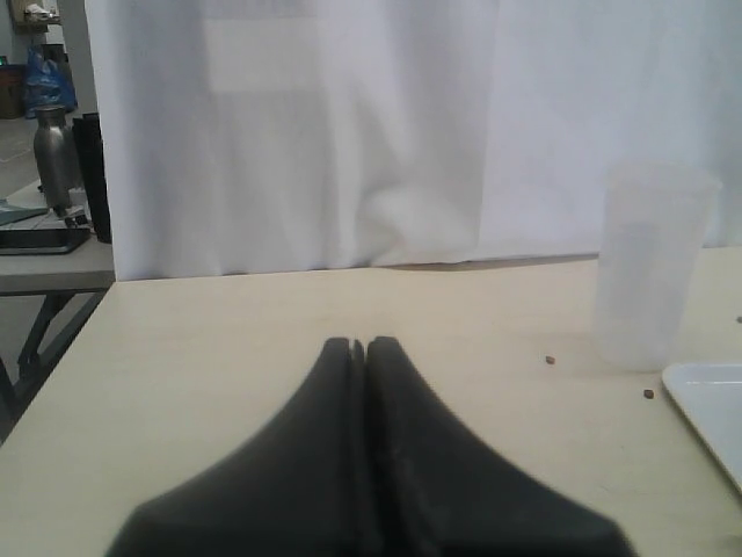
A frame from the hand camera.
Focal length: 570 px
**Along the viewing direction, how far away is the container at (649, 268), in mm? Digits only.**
465

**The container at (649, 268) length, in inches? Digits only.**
7.2

